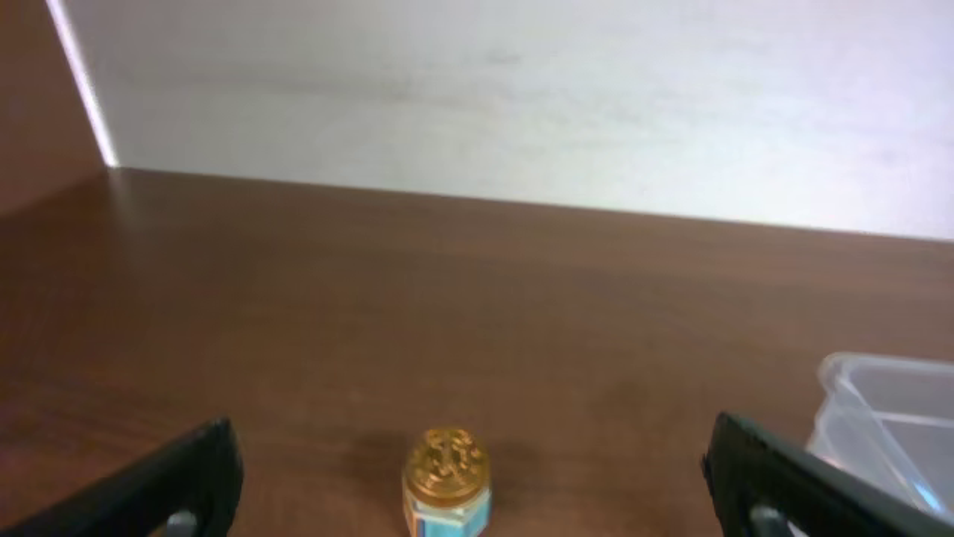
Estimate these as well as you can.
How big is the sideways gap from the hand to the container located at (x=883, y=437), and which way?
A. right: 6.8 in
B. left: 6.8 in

A

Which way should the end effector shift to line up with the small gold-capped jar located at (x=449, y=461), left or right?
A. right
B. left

B

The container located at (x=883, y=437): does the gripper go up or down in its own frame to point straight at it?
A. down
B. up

A

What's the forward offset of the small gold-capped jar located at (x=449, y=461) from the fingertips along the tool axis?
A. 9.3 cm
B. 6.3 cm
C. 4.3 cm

A

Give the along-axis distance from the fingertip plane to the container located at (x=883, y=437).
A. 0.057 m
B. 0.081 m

B

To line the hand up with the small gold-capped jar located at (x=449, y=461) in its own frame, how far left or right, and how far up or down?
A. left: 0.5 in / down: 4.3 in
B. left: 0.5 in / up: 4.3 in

A

